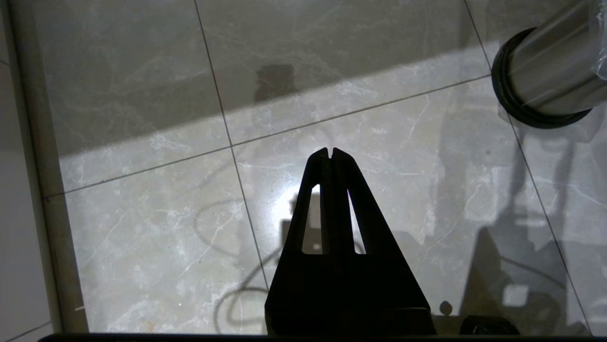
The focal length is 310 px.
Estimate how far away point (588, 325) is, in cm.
61.6
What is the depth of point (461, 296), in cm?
62.6
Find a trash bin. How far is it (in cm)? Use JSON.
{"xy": [548, 70], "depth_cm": 57.0}
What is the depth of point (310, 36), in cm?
71.1
